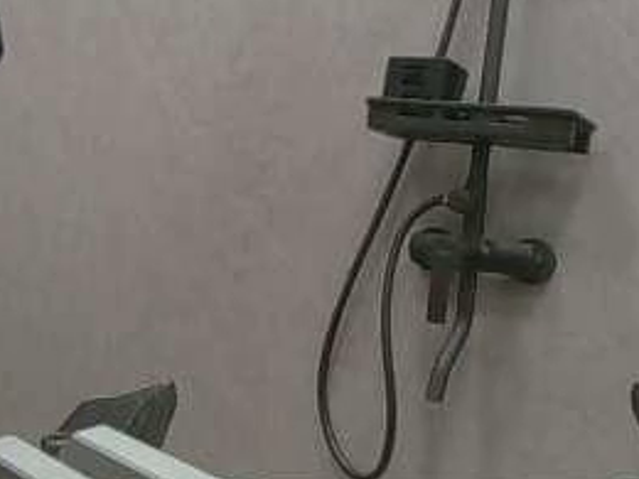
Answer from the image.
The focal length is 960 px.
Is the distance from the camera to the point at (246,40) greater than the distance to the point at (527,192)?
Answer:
yep
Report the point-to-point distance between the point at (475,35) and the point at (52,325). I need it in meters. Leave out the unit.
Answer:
0.89
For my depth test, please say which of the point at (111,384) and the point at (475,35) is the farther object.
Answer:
point at (111,384)
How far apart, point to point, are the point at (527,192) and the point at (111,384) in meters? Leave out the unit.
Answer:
0.77
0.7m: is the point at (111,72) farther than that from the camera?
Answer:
yep
